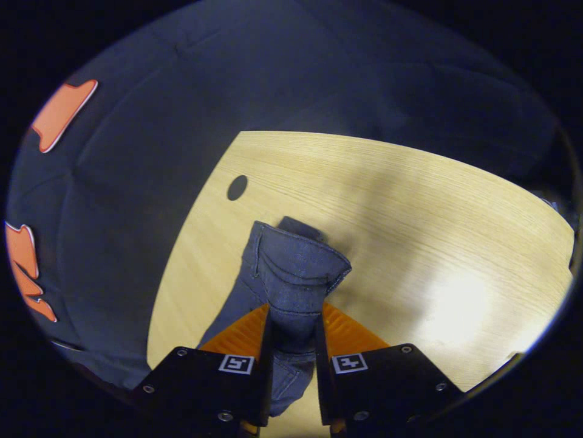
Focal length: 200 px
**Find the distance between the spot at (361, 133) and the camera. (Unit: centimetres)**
52 centimetres

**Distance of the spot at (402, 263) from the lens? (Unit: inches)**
6 inches

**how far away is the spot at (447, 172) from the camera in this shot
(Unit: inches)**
6 inches

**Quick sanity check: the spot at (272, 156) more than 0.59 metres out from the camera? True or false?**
False

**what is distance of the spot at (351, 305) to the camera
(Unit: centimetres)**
16 centimetres

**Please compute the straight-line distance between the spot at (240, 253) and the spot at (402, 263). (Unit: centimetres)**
21 centimetres

